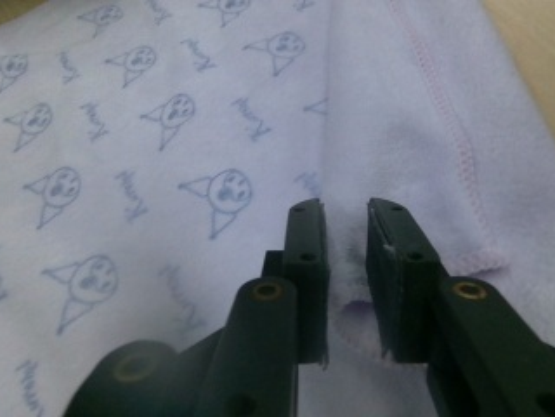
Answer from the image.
The surface at (392, 277) appears at a camera distance of 0.076 m.
Checking the surface at (160, 320) against the surface at (68, 165), the farther from the camera turns out to be the surface at (68, 165).
From the lens, the surface at (306, 37) is about 0.183 m away.
